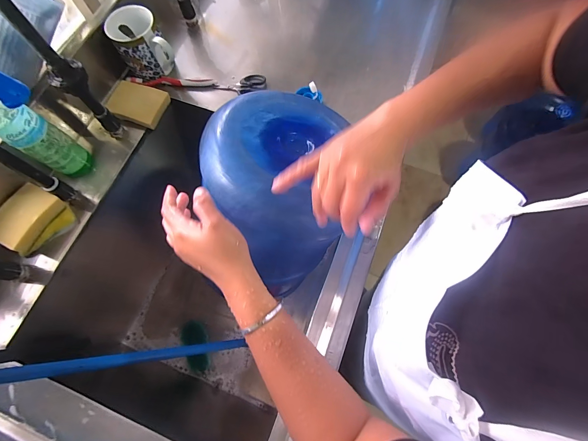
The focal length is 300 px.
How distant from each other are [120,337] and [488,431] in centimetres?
88.3

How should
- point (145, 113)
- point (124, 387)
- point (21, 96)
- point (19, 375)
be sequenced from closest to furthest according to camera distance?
point (21, 96), point (19, 375), point (145, 113), point (124, 387)

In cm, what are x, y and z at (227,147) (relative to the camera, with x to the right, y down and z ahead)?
(-8.4, -9.2, 37.7)

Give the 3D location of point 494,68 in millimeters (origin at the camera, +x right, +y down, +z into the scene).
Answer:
(215, -162, 322)

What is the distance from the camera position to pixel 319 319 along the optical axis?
0.472 metres

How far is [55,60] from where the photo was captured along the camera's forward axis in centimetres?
42.6

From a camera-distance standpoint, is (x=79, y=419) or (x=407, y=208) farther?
(x=407, y=208)

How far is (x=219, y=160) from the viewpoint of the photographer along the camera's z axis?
1.213ft

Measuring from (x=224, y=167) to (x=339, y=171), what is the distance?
0.148m

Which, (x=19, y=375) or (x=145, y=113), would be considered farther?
(x=145, y=113)

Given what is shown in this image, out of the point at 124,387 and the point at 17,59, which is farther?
the point at 124,387

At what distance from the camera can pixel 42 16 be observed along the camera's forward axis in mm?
438

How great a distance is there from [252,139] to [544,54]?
332mm

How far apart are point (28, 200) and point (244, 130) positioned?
15.68 inches

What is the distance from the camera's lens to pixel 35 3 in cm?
42.1

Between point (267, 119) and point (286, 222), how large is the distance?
159mm

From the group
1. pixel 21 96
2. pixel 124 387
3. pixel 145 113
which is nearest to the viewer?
pixel 21 96

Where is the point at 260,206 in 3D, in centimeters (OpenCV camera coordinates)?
(-4.0, -1.7, 36.4)

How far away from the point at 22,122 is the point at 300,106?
0.402 metres

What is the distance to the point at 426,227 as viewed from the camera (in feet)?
1.082

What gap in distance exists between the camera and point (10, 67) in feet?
1.488

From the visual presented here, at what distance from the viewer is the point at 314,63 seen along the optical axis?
0.631 m

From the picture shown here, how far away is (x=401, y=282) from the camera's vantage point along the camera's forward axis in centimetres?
31.5
